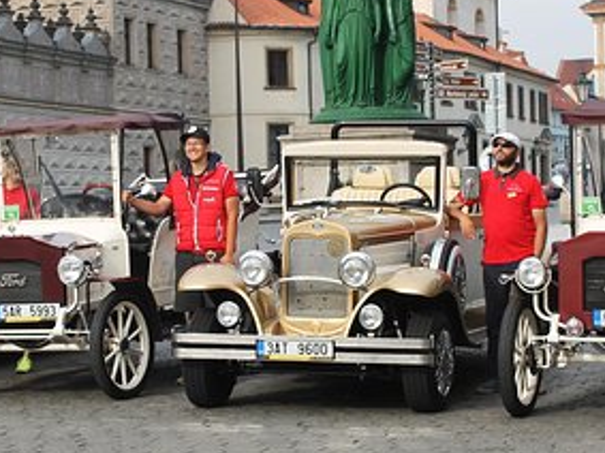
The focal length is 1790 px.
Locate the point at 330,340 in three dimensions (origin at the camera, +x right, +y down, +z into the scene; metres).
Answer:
(0.19, 0.78, 12.28)

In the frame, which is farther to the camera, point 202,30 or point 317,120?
point 202,30

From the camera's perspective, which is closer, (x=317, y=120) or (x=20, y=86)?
(x=317, y=120)

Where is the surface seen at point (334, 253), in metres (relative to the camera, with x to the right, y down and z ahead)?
(0.23, 0.19, 12.82)

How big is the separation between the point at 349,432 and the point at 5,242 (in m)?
3.56

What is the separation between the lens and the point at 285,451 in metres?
10.8

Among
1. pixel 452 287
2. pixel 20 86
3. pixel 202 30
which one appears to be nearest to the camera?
pixel 452 287

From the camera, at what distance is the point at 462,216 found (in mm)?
13828

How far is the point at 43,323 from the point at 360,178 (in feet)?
8.81

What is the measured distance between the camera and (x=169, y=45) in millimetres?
66999

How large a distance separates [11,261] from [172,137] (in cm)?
230

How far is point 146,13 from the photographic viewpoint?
65373mm

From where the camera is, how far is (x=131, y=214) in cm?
1464

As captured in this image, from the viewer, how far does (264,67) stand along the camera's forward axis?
73.4m

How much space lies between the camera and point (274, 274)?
12972mm

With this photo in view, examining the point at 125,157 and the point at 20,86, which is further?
the point at 20,86

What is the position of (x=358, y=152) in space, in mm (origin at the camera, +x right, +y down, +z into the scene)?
(431, -573, 13994)

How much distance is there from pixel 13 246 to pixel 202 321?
5.58ft

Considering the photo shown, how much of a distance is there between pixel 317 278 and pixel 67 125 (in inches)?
119

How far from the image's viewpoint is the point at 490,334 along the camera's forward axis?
13523mm

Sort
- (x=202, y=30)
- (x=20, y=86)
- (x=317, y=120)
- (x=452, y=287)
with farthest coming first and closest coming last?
(x=202, y=30), (x=20, y=86), (x=317, y=120), (x=452, y=287)

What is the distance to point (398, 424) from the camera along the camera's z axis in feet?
39.3

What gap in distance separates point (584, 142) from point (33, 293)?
434 cm
